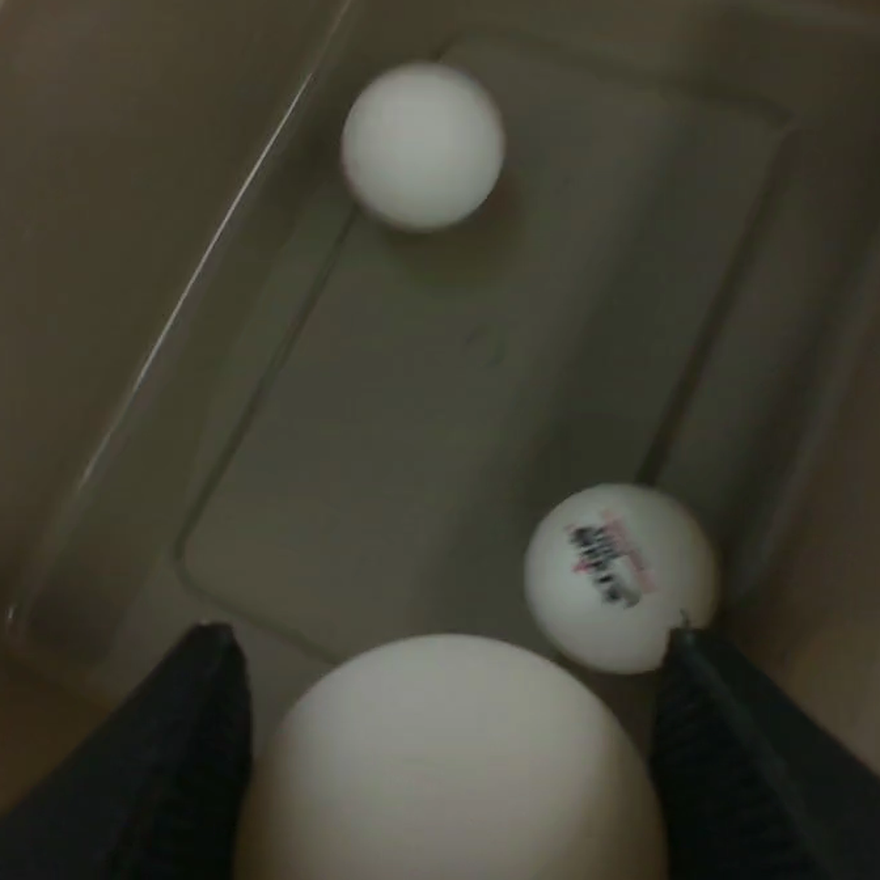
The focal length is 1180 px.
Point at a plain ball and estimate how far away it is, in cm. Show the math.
Position in the image: (422, 144)
Edges: (385, 222), (460, 71)
Size in pixels = √((460 - 385)² + (222 - 71)²) = 169 px
Real size ≈ 4.3 cm
Depth = focal length · real size / size in pixels = 1180 · 4.3 / 169 = 30.0 cm
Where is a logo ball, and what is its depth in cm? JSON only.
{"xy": [620, 576], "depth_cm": 26.0}
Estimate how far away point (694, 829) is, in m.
0.105
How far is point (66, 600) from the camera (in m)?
0.324
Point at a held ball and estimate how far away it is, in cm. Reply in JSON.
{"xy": [452, 762], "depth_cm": 11.0}
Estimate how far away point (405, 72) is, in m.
0.300
